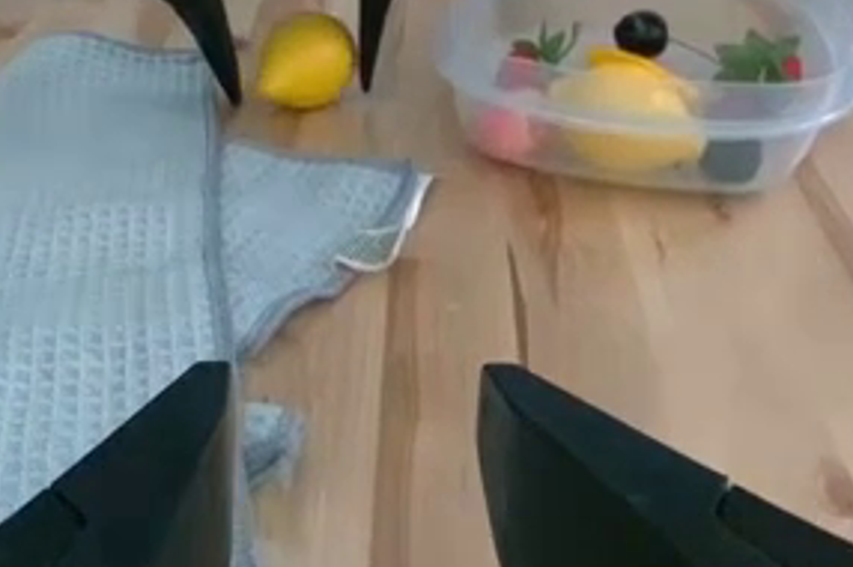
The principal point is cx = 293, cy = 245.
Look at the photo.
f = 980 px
Write the position of the yellow lemon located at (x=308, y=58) relative to the camera as x, y, z, in inches, using the axes x right, y down, z forward.
0.4, -3.2, 17.4
Where in 3D space is the dark berry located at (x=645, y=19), relative to the camera? Use the camera axes x right, y down, z forward and give the answer in inches.
6.8, -4.2, 18.6
